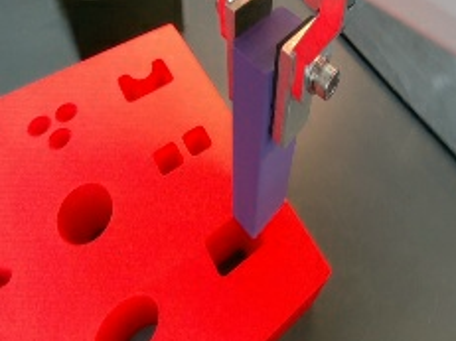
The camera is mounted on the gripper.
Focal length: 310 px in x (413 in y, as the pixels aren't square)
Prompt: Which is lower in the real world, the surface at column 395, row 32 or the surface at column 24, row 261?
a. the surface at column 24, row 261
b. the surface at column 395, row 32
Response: b. the surface at column 395, row 32

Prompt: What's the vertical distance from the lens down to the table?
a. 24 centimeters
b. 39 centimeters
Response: a. 24 centimeters

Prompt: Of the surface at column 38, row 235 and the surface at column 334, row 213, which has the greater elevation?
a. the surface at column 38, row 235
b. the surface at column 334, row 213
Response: a. the surface at column 38, row 235

